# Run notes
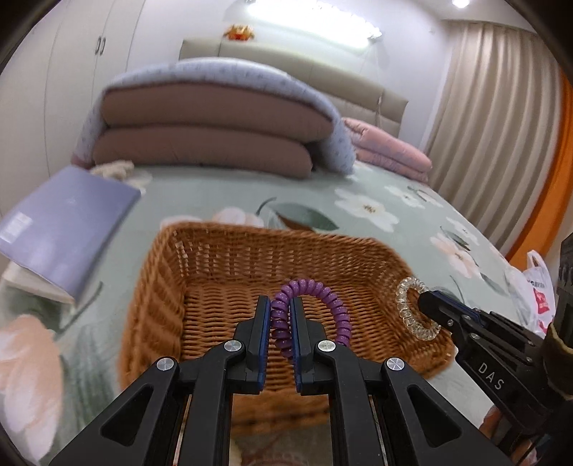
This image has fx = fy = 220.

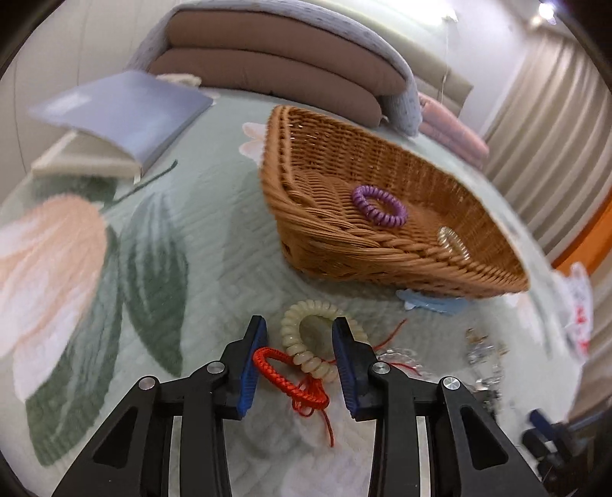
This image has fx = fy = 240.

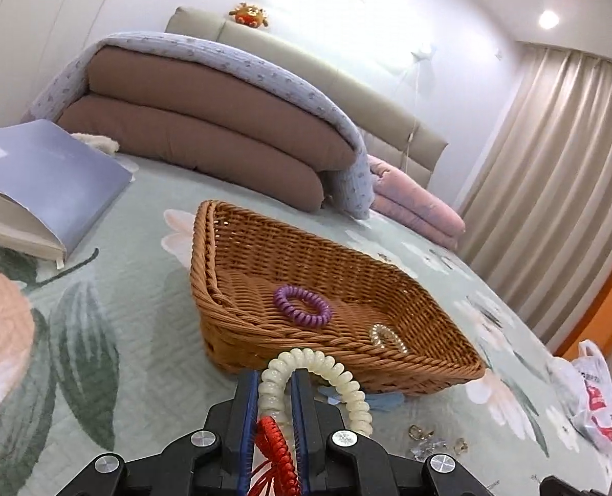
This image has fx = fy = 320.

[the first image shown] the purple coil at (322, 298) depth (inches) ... 5.5
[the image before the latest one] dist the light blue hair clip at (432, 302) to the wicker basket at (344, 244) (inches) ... 5.1
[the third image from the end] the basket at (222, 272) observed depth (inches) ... 9.3
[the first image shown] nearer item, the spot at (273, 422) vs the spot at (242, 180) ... spot at (273, 422)
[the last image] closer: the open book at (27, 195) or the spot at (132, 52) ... open book at (27, 195)
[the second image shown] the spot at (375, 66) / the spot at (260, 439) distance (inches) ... 28.0
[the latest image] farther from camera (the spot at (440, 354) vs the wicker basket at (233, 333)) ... spot at (440, 354)
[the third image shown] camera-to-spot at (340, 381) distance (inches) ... 5.1
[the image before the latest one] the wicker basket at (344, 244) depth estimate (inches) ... 3.6
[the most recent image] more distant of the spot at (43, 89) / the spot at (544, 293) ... spot at (544, 293)
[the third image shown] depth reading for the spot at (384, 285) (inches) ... 15.7
